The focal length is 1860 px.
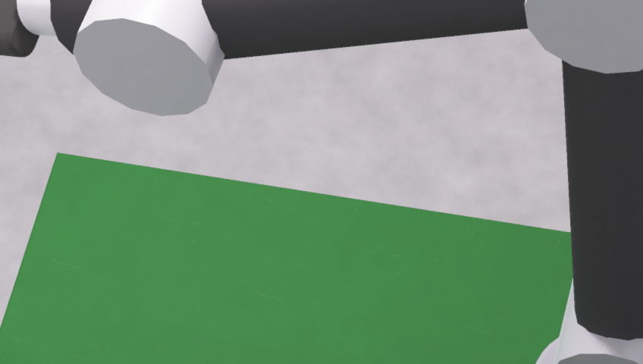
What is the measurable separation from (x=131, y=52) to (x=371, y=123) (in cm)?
141.9

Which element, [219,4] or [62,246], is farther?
[62,246]

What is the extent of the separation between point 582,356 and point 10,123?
1.329m

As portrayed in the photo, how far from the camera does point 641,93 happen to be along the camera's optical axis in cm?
114.3

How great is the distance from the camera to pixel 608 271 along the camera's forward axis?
1290 millimetres

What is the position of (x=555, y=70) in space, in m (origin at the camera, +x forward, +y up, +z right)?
(2.592, 0.155, 0.326)

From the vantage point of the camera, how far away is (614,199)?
4.016ft

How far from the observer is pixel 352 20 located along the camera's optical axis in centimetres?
110.8

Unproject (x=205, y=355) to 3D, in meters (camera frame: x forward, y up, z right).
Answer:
(1.527, -0.142, -0.096)

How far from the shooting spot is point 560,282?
5.168ft

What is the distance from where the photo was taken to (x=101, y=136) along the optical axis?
2.511m

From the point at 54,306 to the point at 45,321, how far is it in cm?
1.5

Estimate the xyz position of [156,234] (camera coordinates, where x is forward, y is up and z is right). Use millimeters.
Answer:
(1596, -45, -142)

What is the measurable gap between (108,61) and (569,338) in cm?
43.8

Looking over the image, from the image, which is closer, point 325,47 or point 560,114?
point 325,47

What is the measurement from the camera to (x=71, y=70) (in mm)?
2577

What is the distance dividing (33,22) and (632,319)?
1.555ft

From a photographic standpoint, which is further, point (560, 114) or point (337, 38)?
point (560, 114)

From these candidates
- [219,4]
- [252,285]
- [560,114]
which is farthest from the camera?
[560,114]

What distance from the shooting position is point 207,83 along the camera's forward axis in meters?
1.129

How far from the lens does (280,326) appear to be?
1.545 meters

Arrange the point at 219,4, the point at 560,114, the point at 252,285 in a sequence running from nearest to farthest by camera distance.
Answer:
the point at 219,4 → the point at 252,285 → the point at 560,114

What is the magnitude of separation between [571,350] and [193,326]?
0.339 m
